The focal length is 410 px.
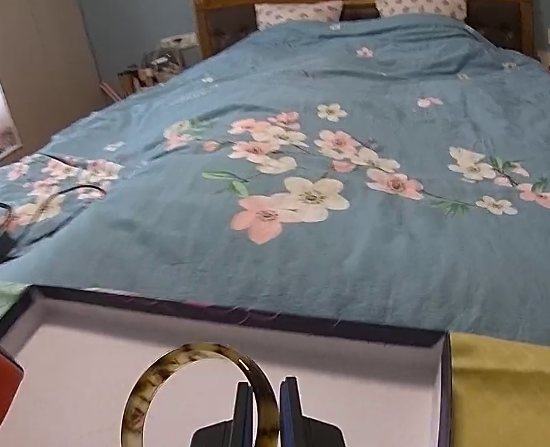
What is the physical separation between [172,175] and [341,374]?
437mm

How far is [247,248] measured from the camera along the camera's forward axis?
437 millimetres

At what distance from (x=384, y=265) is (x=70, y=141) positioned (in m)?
1.04

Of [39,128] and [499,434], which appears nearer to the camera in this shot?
[499,434]

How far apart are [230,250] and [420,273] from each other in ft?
0.66

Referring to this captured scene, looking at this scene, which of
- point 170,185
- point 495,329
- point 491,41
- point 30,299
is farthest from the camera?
point 491,41

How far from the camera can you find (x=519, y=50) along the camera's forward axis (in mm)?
1575

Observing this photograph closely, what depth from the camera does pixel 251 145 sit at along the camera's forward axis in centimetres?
63.5

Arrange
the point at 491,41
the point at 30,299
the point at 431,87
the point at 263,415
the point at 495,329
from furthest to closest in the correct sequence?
the point at 491,41 → the point at 431,87 → the point at 495,329 → the point at 30,299 → the point at 263,415

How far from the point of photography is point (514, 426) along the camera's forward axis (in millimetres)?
158

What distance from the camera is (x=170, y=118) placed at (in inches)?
37.69

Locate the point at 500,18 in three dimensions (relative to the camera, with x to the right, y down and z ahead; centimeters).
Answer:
(106.1, -103.6, 154.2)

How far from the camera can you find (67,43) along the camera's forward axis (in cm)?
232.5

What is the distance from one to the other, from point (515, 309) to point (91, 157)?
3.243 feet

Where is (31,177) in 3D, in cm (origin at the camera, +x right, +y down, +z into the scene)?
(-62.8, -14.6, 91.7)

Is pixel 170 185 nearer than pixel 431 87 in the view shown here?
Yes

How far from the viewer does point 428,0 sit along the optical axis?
154.9cm

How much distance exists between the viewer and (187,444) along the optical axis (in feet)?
0.59

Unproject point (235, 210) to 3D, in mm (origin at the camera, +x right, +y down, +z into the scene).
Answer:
(-46, -16, 482)

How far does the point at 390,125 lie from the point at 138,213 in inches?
20.43

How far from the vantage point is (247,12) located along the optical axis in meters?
2.00

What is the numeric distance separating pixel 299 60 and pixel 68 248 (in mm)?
1034

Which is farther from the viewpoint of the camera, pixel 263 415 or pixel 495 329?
pixel 495 329
